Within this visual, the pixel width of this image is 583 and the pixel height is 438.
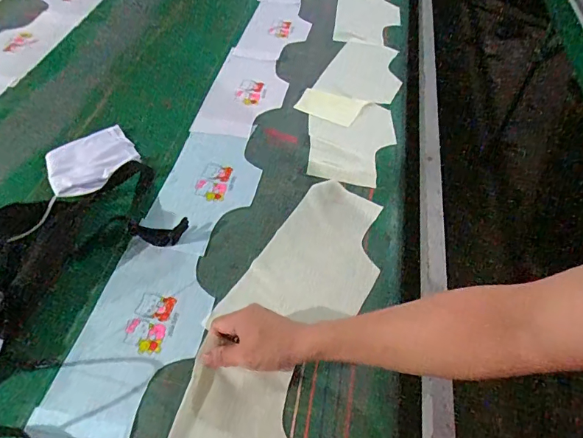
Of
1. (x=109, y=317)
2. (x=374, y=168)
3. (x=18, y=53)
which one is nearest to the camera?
(x=109, y=317)

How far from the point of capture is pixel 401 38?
1.057 m

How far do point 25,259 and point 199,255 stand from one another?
242 millimetres

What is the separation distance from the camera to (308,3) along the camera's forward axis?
3.782 feet

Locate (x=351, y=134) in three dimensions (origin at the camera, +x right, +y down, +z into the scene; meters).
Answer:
(0.113, -0.158, 0.818)

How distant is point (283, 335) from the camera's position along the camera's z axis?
506 mm

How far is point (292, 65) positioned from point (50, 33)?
59.1cm

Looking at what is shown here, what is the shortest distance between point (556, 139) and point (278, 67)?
657mm

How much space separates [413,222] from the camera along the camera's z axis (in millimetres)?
695

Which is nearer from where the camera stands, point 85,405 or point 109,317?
point 85,405

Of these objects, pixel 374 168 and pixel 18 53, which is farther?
pixel 18 53

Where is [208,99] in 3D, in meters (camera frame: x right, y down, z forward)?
(-0.165, -0.238, 0.865)

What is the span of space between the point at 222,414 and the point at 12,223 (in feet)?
1.336

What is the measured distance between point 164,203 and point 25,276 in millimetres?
218

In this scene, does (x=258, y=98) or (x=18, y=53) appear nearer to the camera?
(x=258, y=98)

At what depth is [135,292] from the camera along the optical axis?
23.71 inches

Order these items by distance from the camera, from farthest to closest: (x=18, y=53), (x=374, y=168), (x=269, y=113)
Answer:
1. (x=18, y=53)
2. (x=269, y=113)
3. (x=374, y=168)

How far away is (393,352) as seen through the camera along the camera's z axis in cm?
45.7

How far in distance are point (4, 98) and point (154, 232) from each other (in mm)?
479

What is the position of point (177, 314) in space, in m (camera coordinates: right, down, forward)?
(-0.153, 0.128, 0.586)

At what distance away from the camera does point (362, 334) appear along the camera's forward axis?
18.71 inches

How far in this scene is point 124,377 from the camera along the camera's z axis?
1.735 feet

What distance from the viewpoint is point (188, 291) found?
1.990 feet
